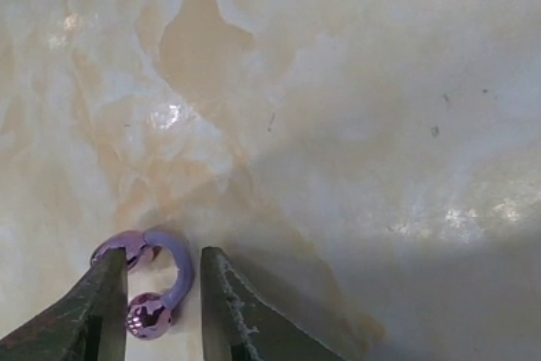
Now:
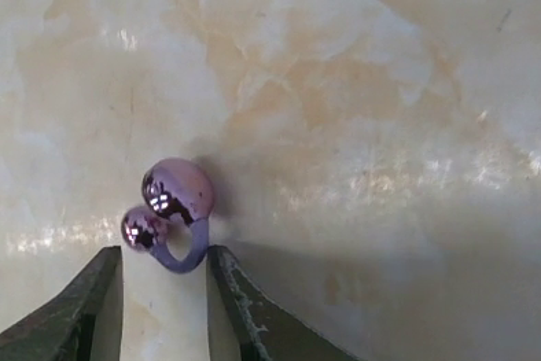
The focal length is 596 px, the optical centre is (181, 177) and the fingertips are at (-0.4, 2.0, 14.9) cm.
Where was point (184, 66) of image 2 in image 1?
[85, 169]
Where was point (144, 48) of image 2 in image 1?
[60, 155]
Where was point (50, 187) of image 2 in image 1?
[13, 272]
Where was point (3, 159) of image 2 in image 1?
out of view
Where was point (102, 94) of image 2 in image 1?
[38, 193]
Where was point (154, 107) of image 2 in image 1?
[70, 203]
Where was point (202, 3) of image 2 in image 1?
[91, 118]
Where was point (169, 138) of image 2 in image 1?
[81, 228]
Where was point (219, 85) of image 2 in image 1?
[107, 183]
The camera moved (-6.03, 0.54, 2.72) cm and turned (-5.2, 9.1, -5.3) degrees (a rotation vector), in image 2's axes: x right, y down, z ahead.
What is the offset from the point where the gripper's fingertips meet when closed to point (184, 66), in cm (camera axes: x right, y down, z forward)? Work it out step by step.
Same point in image 1: (85, 169)
Lens distortion: small
With the camera's turn undone = (85, 169) rotated by (5.2, -9.1, 5.3) degrees = (-13, 99)
Parallax in x = -13 - 184 = -197 px
Pixels from centre = -13 - 181 = -194 px
Depth = (focal length * move right - pixels from centre * move ahead) / parallax = (596 * (-6.03) - (-194) * 2.72) / (-197) = (-3593.88 - (-527.68)) / (-197) = -3066.2 / (-197) = 15.6 cm
Right of the camera = (x - centre x) * depth / focal length = (184 - 181) * 15.6 / 596 = 0.1 cm
Down from the camera = (y - centre y) * depth / focal length = (66 - 177) * 15.6 / 596 = -2.9 cm
From the fingertips = (right, down, depth) - fingertips = (0.1, -2.9, 15.6) - (-0.4, 2.0, 14.9) = (0.5, -4.9, 0.7) cm
Would the fingertips close on that exact spot? no
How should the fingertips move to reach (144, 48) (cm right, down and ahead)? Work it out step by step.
Same point in image 1: (60, 155)
Lens distortion: small
With the camera's turn undone = (60, 155) rotated by (5.2, -9.1, 5.3) degrees = (-39, 82)
Parallax in x = -39 - 144 = -183 px
Pixels from centre = -39 - 181 = -220 px
Depth = (focal length * move right - pixels from centre * move ahead) / parallax = (596 * (-6.03) - (-220) * 2.72) / (-183) = (-3593.88 - (-598.4)) / (-183) = -2995.48 / (-183) = 16.4 cm
Right of the camera = (x - centre x) * depth / focal length = (144 - 181) * 16.4 / 596 = -1.0 cm
Down from the camera = (y - centre y) * depth / focal length = (48 - 177) * 16.4 / 596 = -3.5 cm
From the fingertips = (right, down, depth) - fingertips = (-1.0, -3.5, 16.4) - (-0.4, 2.0, 14.9) = (-0.6, -5.5, 1.5) cm
Would the fingertips close on that exact spot? no
